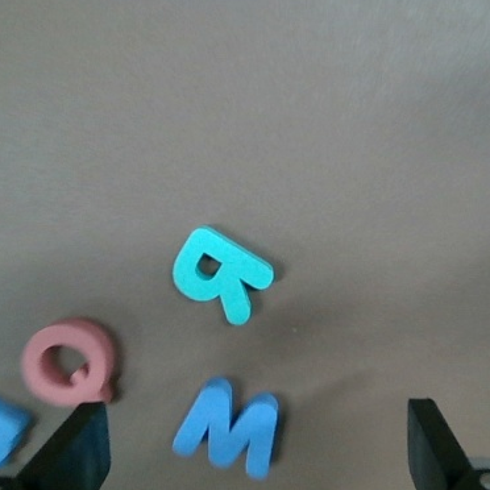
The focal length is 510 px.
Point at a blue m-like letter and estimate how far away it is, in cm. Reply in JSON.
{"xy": [208, 416], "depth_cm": 18.9}
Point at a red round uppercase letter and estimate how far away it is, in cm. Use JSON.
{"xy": [88, 383], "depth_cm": 19.1}
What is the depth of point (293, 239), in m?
0.191
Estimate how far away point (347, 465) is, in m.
0.204
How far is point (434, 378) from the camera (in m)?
0.198
